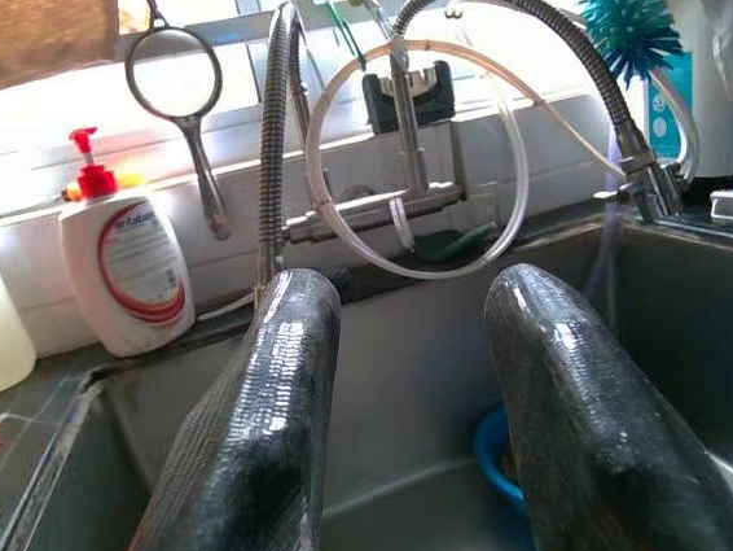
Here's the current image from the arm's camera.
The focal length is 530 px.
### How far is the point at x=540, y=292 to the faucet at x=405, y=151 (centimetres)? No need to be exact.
41 centimetres

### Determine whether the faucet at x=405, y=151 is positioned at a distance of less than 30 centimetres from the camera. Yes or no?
No

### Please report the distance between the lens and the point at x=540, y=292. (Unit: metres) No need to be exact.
0.08 metres

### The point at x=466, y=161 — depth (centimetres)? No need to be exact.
53 centimetres

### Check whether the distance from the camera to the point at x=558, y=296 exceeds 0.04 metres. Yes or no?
Yes

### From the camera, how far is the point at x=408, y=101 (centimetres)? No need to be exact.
47 centimetres

